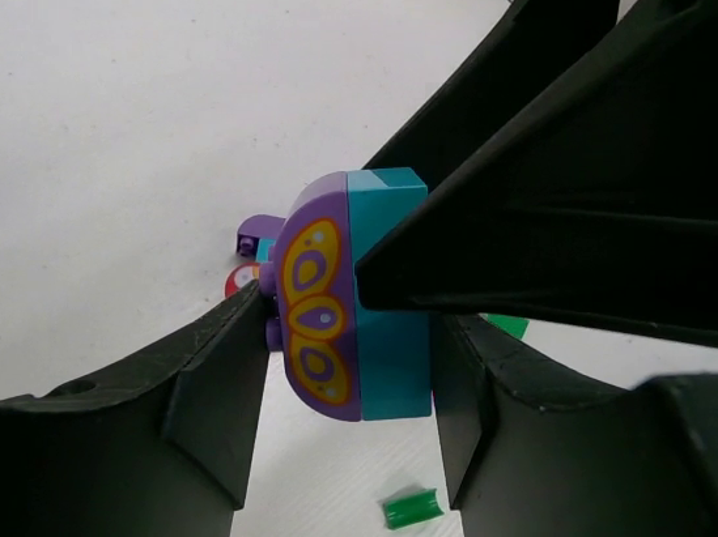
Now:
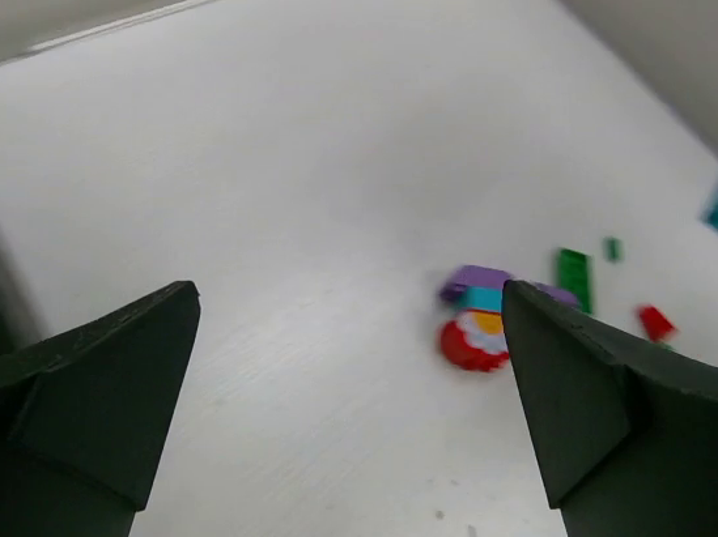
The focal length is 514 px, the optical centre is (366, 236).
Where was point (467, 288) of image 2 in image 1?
[256, 240]
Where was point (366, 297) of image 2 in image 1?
[145, 249]
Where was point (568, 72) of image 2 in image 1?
[457, 26]
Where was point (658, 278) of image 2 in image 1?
hidden
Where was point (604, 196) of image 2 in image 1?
hidden
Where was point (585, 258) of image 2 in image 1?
hidden
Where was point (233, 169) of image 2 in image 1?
[14, 108]
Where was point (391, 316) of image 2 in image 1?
[172, 271]
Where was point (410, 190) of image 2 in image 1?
[229, 137]
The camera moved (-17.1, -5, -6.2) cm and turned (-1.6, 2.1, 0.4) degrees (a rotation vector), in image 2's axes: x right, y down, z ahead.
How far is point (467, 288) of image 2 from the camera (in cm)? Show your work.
Match in image 1: (256, 240)
Lens distortion: small
Corrected for the turn = (256, 240) rotated by (1.6, -2.1, -0.4) degrees = (236, 226)
Parallax in x = 236 − 467 = -231 px
Pixels from centre = 236 − 366 = -130 px
Depth = (focal length × move right − pixels from centre × move ahead) ÷ parallax = (514 × (-17.1) − (-130) × (-6.2)) ÷ (-231) = (-8789.4 − 806) ÷ (-231) = -9595.4 ÷ (-231) = 41.5 cm
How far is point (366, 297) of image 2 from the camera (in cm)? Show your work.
Match in image 1: (145, 249)
Lens distortion: small
Corrected for the turn = (145, 249) rotated by (1.6, -2.1, -0.4) degrees = (122, 236)
Parallax in x = 122 − 366 = -244 px
Pixels from centre = 122 − 366 = -244 px
Depth = (focal length × move right − pixels from centre × move ahead) ÷ parallax = (514 × (-17.1) − (-244) × (-6.2)) ÷ (-244) = (-8789.4 − 1512.8) ÷ (-244) = -10302.2 ÷ (-244) = 42.2 cm
